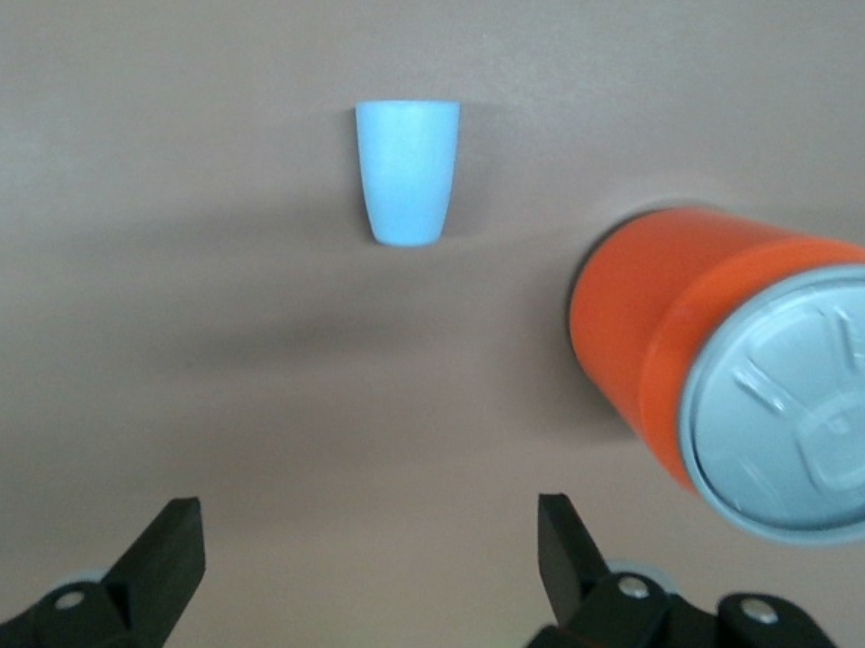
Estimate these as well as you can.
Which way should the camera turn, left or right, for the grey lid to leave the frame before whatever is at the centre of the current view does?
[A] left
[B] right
[A]
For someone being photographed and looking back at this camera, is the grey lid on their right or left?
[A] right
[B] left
[B]
